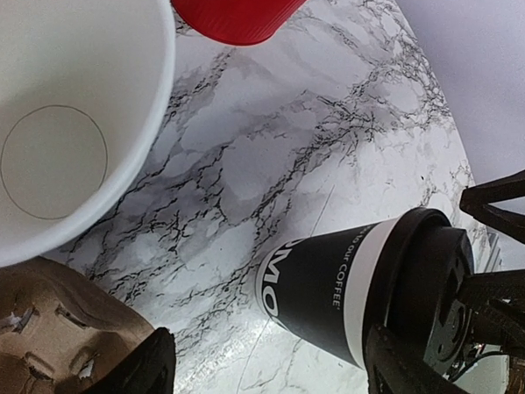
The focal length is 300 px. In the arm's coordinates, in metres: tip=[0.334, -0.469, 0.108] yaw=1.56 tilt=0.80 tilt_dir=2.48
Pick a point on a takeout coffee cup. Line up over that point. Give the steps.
Takeout coffee cup: at (78, 23)
Spot straight below the gripper: (189, 298)
Offset right in the image ≈ -0.073 m
Offset up in the image ≈ 0.105 m
Image right, in the arm's axes = (cos(yaw), sin(yaw)) = (cos(1.56), sin(1.56)) = (0.011, 1.000)
Image up, in the arm's axes = (-sin(yaw), cos(yaw)) = (-1.000, 0.011)
Move = offset right · image right + offset up · image up = -0.073 · (0.011, 1.000) + 0.105 · (-1.000, 0.011) = (-0.106, -0.072) m
Goal = tip + move = (0.334, -0.469) + (-0.106, -0.072) = (0.228, -0.541) m
Length of the move = √((-0.106)² + (-0.072)²) = 0.128 m
Lined up to begin with (within 0.02 m)? 0.128 ≥ 0.02, so no
